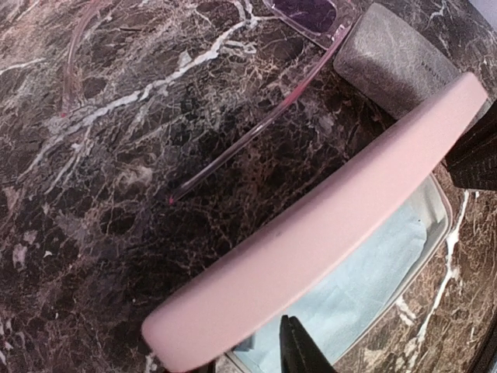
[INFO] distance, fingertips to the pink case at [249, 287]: 5 centimeters.
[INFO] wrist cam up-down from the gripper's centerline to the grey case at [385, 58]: 10 centimeters up.
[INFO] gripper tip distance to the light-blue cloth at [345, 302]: 7 centimeters.
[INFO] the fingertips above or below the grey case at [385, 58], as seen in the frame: Below.
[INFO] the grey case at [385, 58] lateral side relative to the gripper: Right.
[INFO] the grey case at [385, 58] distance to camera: 13 centimeters.
